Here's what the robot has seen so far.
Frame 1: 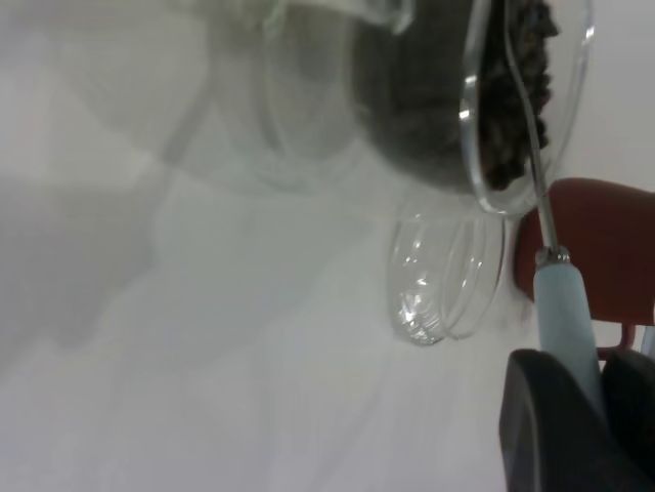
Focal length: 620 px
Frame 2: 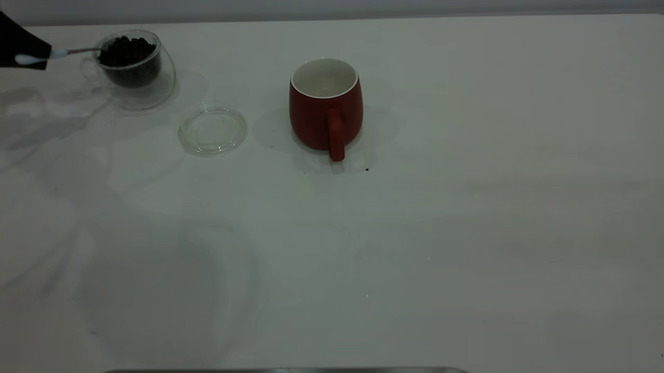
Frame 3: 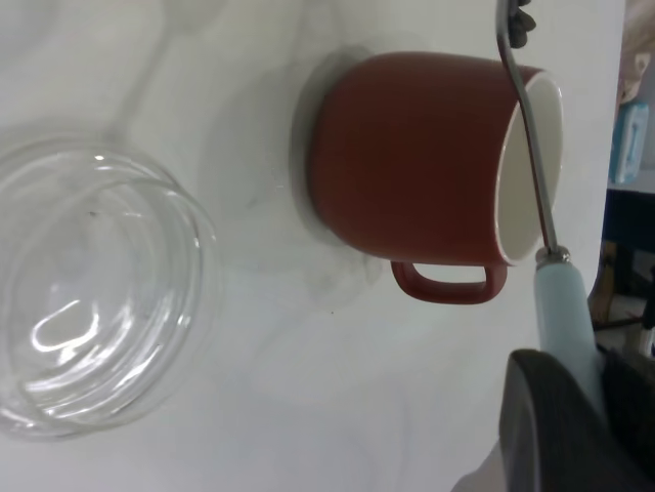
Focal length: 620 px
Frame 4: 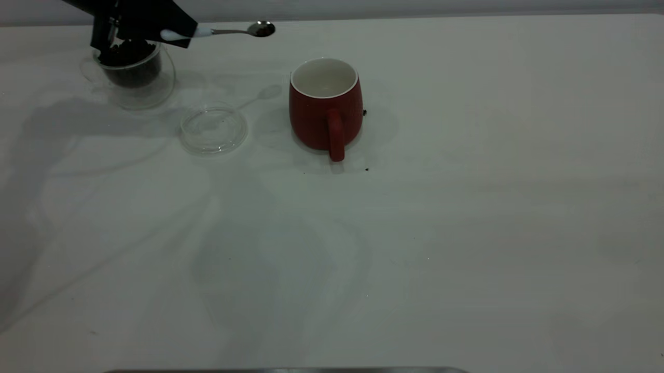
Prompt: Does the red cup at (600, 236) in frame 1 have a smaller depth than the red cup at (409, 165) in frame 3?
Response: Nope.

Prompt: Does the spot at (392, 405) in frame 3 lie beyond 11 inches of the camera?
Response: Yep.

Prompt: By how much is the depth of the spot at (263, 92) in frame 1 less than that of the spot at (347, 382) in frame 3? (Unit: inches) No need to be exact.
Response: 5 inches.

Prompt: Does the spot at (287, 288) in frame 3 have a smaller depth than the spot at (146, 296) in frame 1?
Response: Nope.

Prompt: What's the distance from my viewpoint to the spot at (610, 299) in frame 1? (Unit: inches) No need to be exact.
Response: 15 inches.

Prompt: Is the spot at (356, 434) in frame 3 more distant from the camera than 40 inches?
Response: Nope.

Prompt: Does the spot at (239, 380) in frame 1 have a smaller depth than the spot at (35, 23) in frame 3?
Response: Nope.

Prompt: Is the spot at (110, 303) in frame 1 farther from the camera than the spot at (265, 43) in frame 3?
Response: Nope.

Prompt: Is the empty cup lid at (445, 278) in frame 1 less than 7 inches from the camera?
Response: Nope.

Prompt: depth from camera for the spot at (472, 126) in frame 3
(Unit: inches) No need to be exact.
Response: 9 inches.

